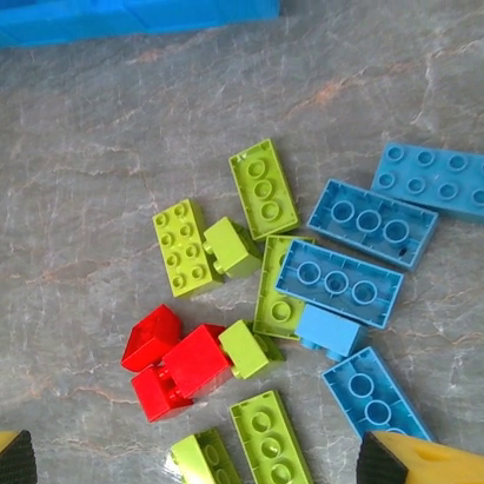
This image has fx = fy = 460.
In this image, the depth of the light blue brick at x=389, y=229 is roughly twenty-six centimetres.
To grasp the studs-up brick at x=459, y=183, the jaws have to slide right.
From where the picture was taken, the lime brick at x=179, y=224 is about thirty-three centimetres away.
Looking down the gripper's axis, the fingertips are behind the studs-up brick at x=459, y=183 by seventeen centimetres.
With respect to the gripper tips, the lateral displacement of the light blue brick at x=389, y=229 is eleven centimetres to the right.
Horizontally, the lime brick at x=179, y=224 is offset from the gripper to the left.
